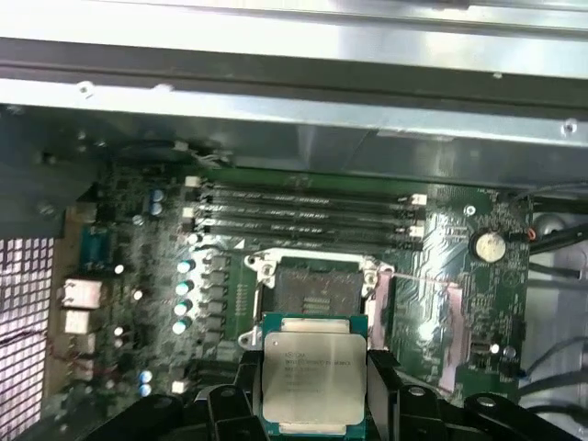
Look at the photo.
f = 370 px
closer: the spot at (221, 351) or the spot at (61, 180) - The spot at (61, 180)
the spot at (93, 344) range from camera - 244 mm
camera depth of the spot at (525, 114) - 103 mm
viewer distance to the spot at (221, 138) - 189 mm
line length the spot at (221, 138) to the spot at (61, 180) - 86 mm
